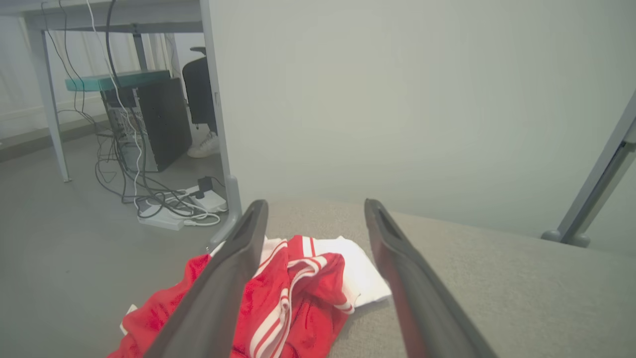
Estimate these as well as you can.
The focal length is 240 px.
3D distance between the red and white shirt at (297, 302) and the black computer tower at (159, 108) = 155.0 centimeters
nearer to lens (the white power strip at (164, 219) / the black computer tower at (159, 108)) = the white power strip
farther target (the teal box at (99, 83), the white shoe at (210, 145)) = the white shoe
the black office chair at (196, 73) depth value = 137.3 centimeters
